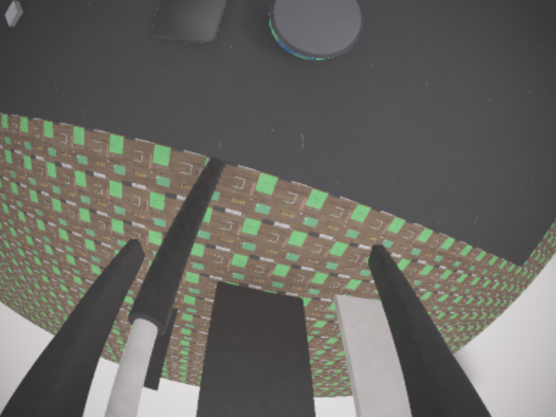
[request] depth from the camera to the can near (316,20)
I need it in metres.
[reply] I'd say 0.167 metres.
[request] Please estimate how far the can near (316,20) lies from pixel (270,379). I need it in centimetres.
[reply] 154.7 centimetres
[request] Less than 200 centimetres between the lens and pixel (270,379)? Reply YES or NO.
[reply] YES
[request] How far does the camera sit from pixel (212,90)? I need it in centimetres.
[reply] 23.0 centimetres from the camera.
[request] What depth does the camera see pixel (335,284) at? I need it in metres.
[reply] That's 1.763 metres.
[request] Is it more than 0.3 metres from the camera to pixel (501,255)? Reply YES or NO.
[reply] YES
